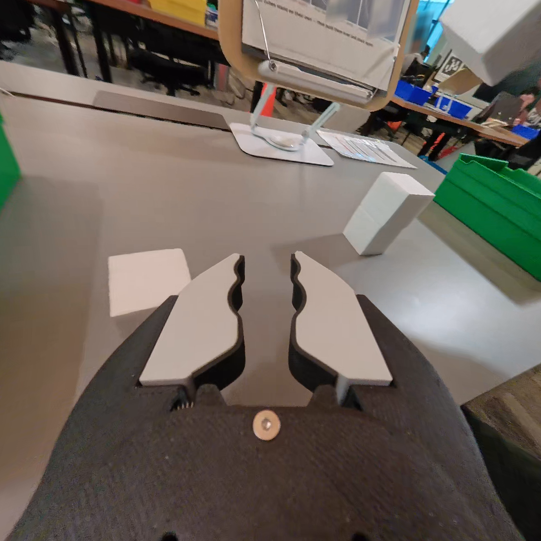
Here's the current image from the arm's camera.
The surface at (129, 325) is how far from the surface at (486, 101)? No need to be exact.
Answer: 743 centimetres
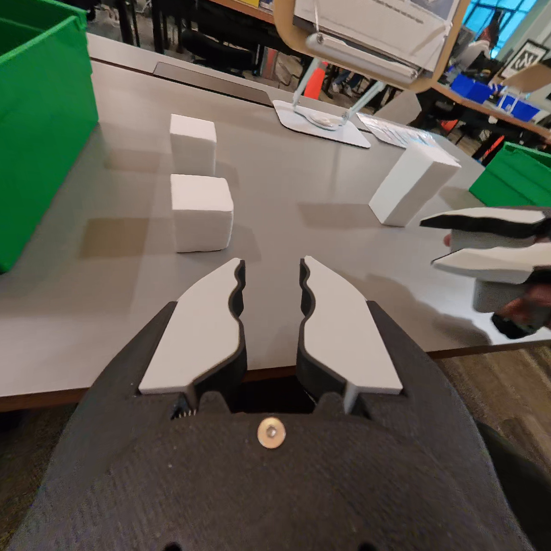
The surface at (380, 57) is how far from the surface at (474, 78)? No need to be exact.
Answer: 285 centimetres
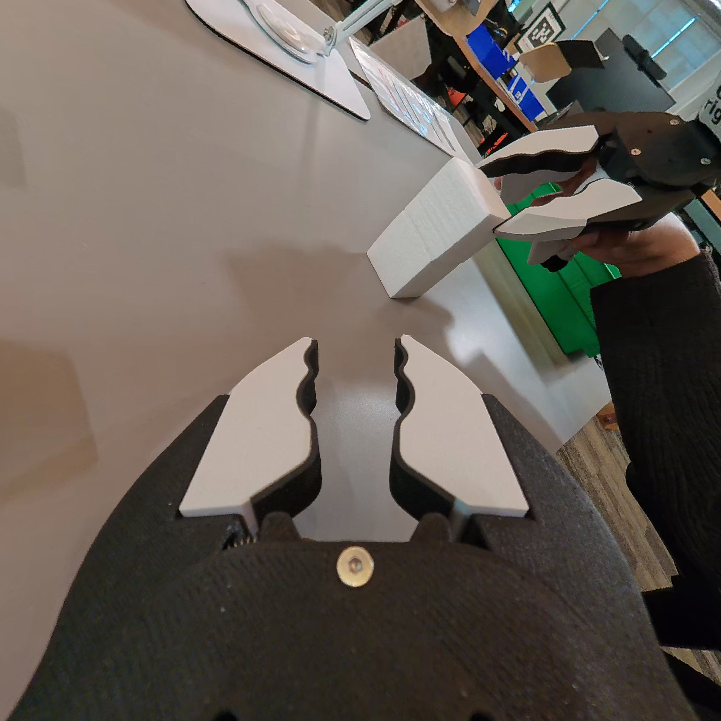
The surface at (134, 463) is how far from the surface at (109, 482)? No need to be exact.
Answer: 1 centimetre
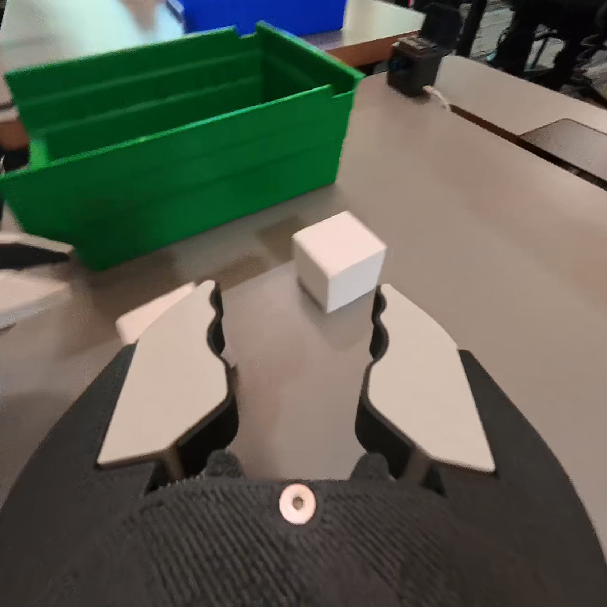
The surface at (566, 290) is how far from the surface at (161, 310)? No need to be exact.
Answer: 31 centimetres
